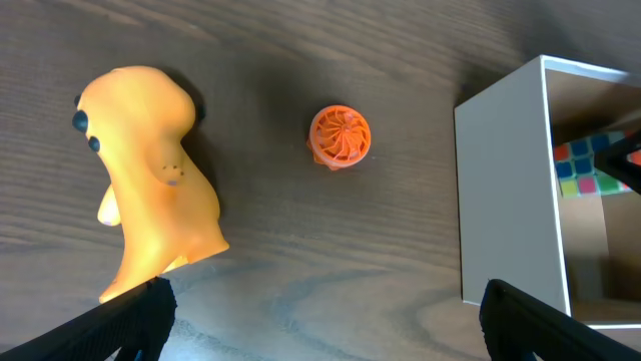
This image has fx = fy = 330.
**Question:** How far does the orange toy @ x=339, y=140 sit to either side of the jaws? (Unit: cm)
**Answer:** Right 1.3cm.

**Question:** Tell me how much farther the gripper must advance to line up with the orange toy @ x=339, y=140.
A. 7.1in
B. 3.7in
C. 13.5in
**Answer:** A

